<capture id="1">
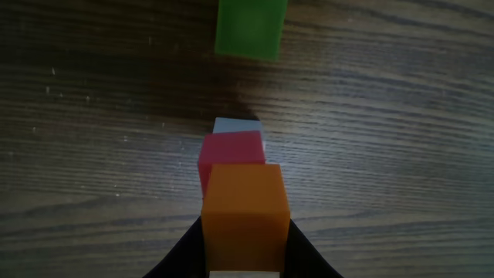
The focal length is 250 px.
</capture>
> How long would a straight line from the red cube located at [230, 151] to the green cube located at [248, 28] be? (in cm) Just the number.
5.1
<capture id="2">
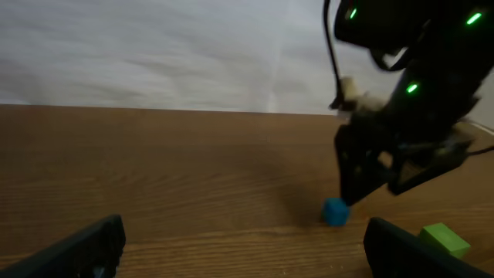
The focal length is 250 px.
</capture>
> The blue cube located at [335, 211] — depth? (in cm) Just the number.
35.0
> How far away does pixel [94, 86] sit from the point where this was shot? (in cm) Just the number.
55.5
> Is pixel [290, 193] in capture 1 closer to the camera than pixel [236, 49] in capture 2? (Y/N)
Y.
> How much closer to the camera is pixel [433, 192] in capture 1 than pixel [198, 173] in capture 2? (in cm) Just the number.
24.8
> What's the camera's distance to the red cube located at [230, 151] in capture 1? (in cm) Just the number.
11.1
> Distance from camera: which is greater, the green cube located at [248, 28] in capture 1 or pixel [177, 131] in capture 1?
pixel [177, 131] in capture 1
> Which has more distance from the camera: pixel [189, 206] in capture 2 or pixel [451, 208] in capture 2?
pixel [451, 208] in capture 2
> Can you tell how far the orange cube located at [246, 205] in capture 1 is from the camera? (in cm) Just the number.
8.0
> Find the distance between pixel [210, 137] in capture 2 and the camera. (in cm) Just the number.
52.4
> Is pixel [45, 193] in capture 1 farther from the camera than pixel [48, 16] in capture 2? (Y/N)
N.
